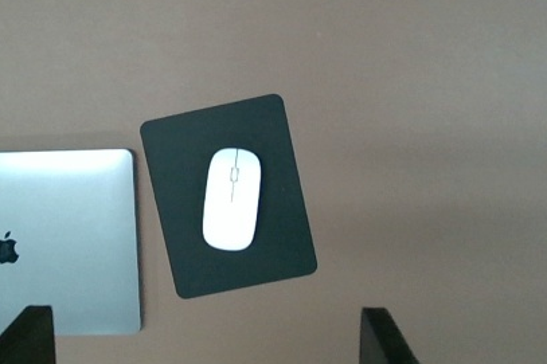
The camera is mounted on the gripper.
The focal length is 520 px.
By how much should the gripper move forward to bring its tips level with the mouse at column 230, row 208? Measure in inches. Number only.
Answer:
15.7
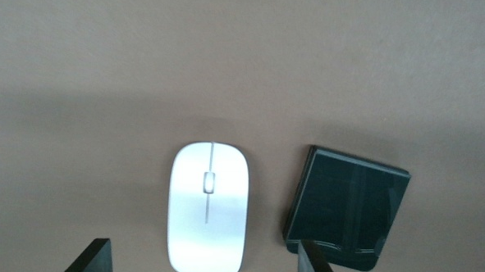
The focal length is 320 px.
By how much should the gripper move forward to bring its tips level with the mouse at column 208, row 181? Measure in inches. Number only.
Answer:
2.4
